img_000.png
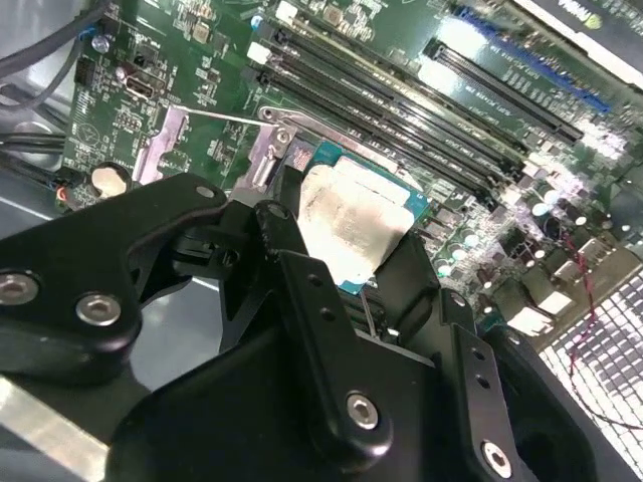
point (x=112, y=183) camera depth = 9.1 inches
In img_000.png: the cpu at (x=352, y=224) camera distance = 5.6 inches
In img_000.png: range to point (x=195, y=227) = 4.0 inches
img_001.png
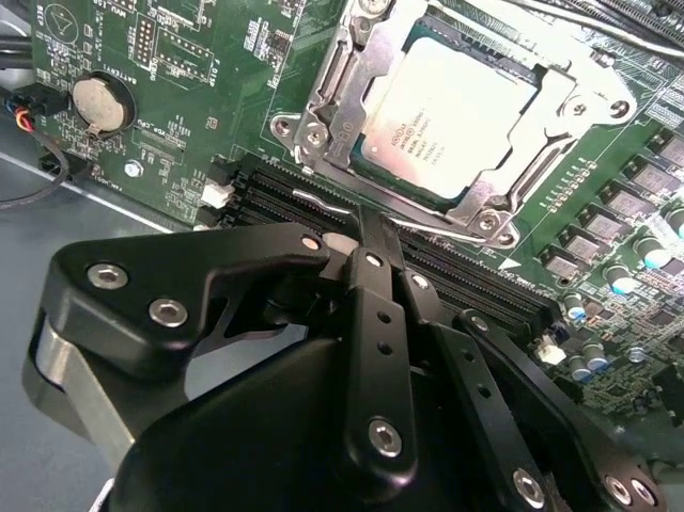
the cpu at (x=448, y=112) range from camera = 5.3 inches
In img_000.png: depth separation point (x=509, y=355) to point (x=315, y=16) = 3.0 inches
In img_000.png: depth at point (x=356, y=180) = 5.4 inches
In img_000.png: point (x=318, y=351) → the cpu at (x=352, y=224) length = 3.0 inches
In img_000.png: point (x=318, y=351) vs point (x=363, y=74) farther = Point (x=363, y=74)
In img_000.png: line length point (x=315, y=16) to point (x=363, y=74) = 1.4 inches
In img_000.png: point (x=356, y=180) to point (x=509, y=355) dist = 2.8 inches
